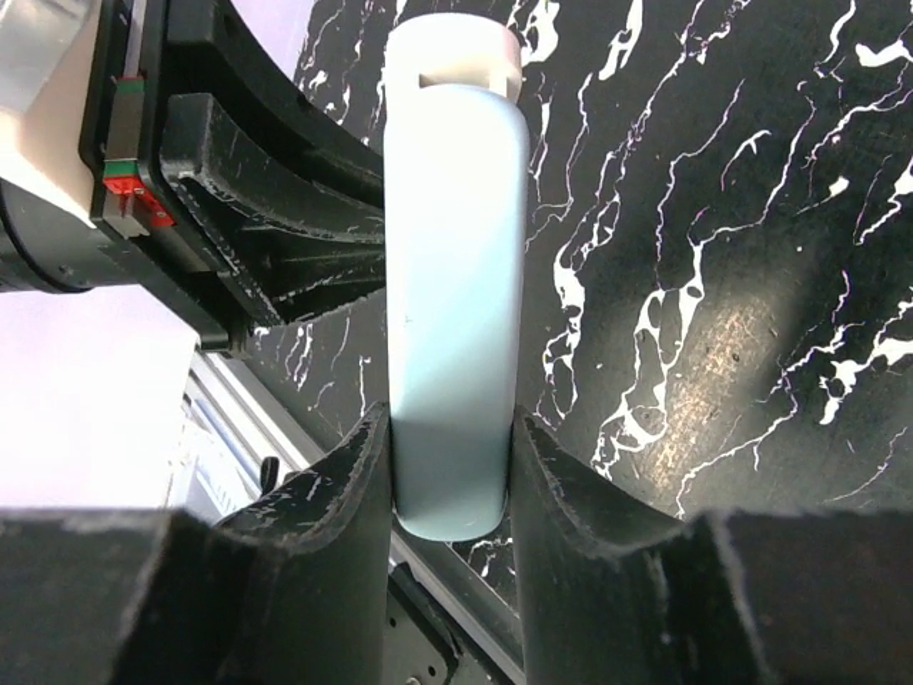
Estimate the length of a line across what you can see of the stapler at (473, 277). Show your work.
Physical span ≈ 2.9 cm
Opposite edges: (387, 277), (522, 277)
Span in the image = 522 - 387 = 135 px
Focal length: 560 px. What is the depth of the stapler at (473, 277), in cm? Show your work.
Distance = focal length × physical span / span in the image = 560 × 2.9 / 135 = 12.0 cm
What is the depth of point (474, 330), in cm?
12.0
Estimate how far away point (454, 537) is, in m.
0.13
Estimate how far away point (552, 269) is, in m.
0.30
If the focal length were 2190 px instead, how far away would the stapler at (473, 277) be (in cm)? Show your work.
Distance = focal length × physical span / span in the image = 2190 × 2.9 / 135 = 47.0 cm
